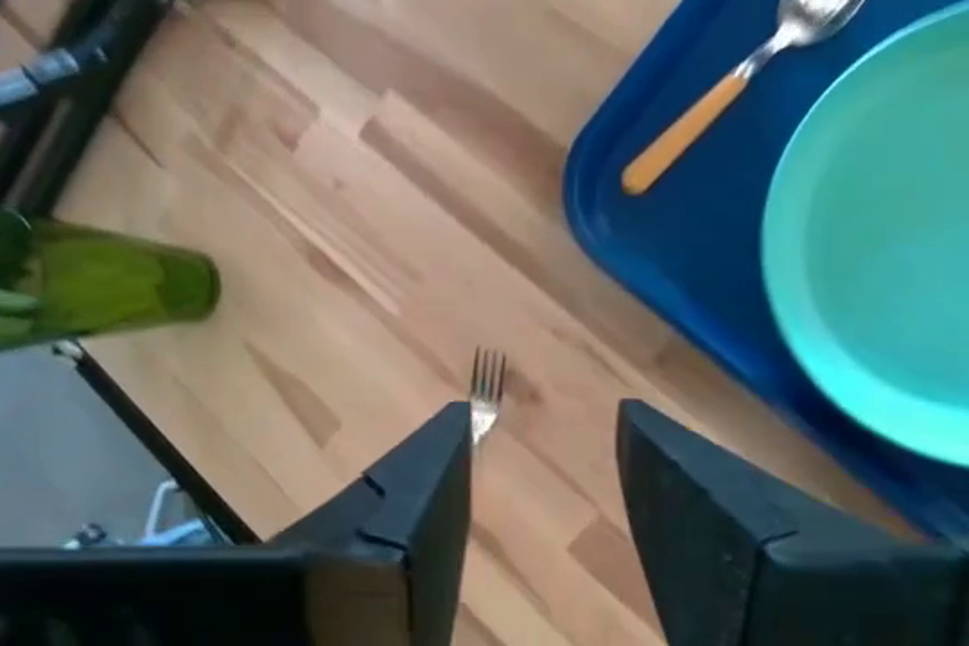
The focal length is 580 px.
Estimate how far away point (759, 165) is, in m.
0.372
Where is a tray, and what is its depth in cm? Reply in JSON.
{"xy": [670, 239], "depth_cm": 38.9}
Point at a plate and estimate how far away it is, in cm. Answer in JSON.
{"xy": [908, 243], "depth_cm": 34.7}
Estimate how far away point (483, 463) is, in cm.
43.6
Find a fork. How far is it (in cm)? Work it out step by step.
Position in the image: (487, 386)
Edges: (478, 442), (491, 350)
Apparent span = √((491 - 478)² + (442 - 350)²) = 93 px
Actual span ≈ 6.9 cm
Depth = focal length · actual span / apparent span = 580 · 6.9 / 93 = 43.0 cm
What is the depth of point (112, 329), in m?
0.420
